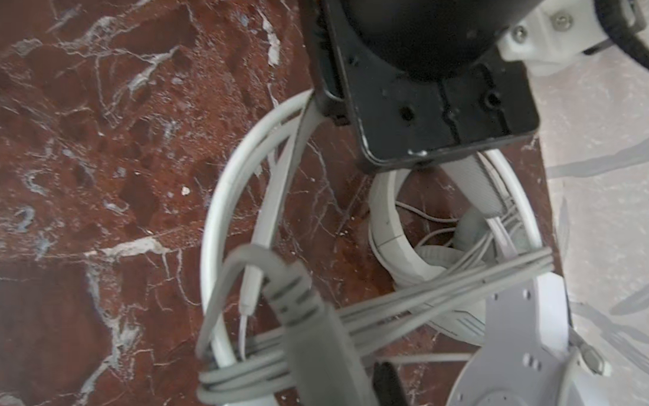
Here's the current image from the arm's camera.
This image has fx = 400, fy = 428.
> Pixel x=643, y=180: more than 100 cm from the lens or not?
no
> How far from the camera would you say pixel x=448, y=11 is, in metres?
0.091 m
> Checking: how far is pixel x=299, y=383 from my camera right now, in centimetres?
7.4 cm
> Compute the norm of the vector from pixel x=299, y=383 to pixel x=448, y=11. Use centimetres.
8.2 cm
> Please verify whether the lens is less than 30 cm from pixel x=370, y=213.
no
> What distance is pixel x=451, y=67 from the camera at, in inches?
4.6 in
